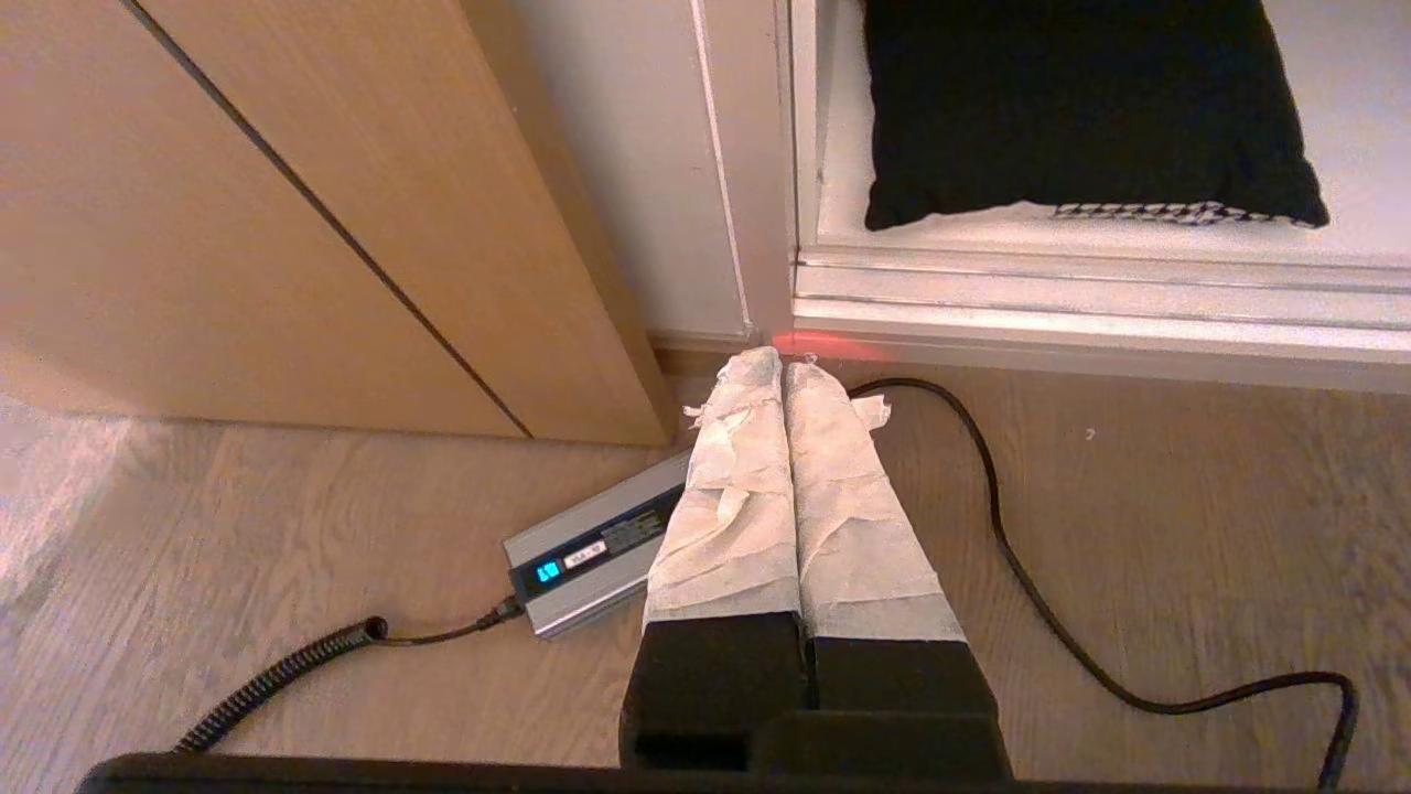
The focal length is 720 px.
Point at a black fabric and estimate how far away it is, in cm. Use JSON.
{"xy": [1080, 103], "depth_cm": 71.7}
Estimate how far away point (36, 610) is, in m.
0.814
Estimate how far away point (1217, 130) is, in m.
0.684
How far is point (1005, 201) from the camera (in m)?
0.708
